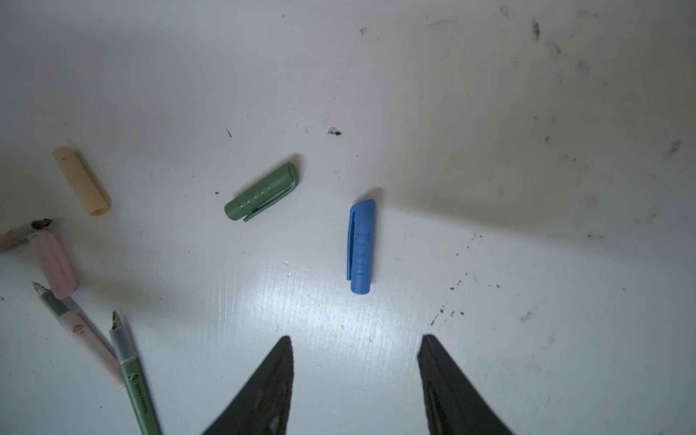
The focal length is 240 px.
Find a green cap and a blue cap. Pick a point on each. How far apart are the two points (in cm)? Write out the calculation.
Green cap: at (261, 192), depth ≈ 16.5 cm
Blue cap: at (361, 248), depth ≈ 15.6 cm
Offset in the image plane ≈ 7.6 cm
Depth offset = 16.5 - 15.6 = 0.9 cm
Total distance = √(offset in the image plane² + depth offset²) = √(7.6² + 0.9²) = 7.7 cm
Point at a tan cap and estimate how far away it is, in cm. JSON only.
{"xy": [81, 180], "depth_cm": 19.6}
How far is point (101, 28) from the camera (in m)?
0.19
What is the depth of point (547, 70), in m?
0.14
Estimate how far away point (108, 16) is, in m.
0.18
